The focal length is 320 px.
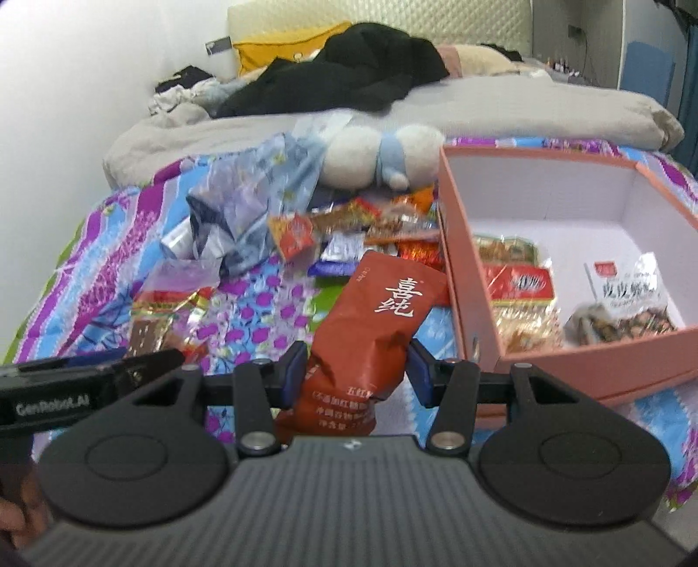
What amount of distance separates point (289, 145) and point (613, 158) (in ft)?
1.68

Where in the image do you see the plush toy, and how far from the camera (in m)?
(384, 158), 0.467 m

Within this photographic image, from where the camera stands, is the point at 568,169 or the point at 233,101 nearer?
the point at 568,169

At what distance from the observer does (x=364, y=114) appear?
68.7 centimetres

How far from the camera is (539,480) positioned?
0.132 ft

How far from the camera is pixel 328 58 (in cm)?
79.9

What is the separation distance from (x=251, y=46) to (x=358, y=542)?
1.93 meters

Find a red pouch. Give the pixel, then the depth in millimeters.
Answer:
(374, 336), 135 millimeters

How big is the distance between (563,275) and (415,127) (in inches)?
12.06

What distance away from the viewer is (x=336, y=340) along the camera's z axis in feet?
0.44

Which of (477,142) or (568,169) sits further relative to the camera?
(477,142)

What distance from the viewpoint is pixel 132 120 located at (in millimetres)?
1274

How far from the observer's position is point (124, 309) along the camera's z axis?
378 mm

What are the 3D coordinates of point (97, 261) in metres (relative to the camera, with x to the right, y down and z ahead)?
(-0.495, -0.019, 0.481)

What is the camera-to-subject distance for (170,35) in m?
1.42

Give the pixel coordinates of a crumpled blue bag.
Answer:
(258, 196)

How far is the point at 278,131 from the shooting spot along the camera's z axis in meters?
0.66

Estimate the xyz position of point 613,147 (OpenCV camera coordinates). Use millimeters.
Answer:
(649, -309, 572)

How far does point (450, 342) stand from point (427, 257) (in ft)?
0.37

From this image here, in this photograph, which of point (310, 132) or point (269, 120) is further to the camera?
point (269, 120)
